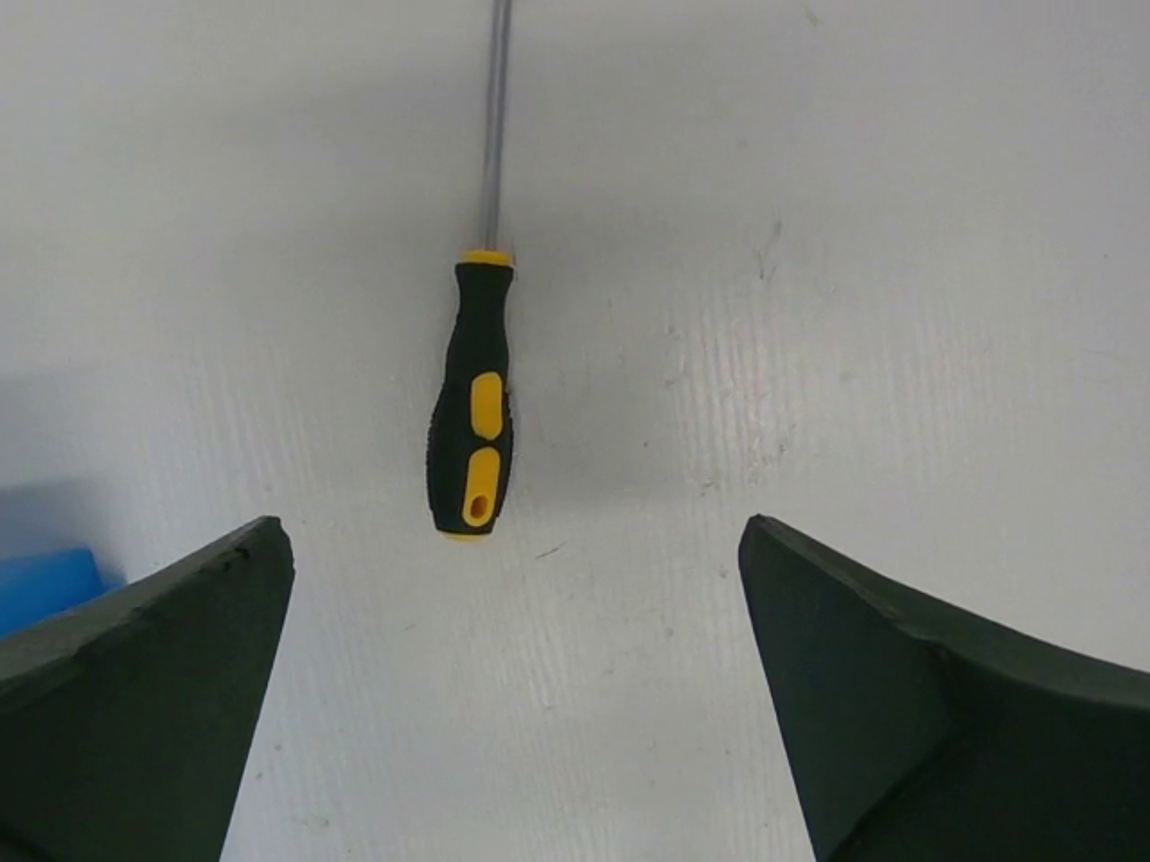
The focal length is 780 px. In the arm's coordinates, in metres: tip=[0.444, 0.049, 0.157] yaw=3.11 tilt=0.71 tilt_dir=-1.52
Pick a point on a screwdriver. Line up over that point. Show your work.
Screwdriver: pixel (468, 431)
Where the gripper would land: (550, 419)
Gap right in the picture ≈ -0.027 m
Gap up in the picture ≈ 0.000 m
Picture right, in the arm's axes = (cos(yaw), sin(yaw)) = (cos(3.11), sin(3.11)) = (-1.000, 0.032)
Picture up, in the arm's axes = (-sin(yaw), cos(yaw)) = (-0.032, -1.000)
Move = gap right × picture right + gap up × picture up = -0.027 × (-1.000, 0.032) + 0.000 × (-0.032, -1.000) = (0.027, -0.001) m
New position = tip + move = (0.444, 0.049) + (0.027, -0.001) = (0.471, 0.048) m
Distance to move = √(0.027² + (-0.001)²) = 0.027 m
Lined up before moving (within 0.02 m)? 0.027 ≥ 0.02, so no
